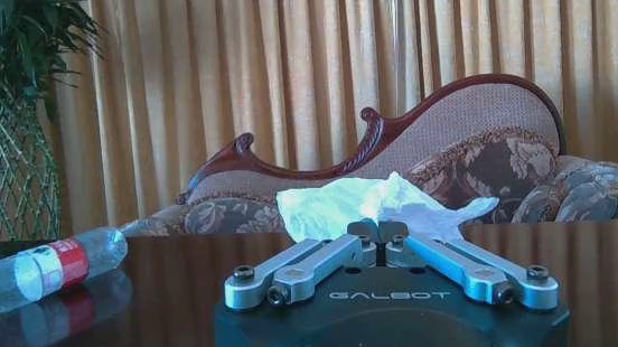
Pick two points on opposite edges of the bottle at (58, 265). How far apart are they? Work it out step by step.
True span: about 5.9 cm
Edges: (51, 243), (66, 286)
Span in pixels = sqrt((66 - 51)^2 + (286 - 243)^2) = 46 px
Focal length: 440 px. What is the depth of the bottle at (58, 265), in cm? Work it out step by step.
Depth = focal length * true span / span in pixels = 440 * 5.9 / 46 = 56.4 cm
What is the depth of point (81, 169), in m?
2.63
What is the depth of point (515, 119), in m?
1.78
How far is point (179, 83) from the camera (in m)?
2.56
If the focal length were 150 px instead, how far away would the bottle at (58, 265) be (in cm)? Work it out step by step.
Depth = focal length * true span / span in pixels = 150 * 5.9 / 46 = 19.2 cm
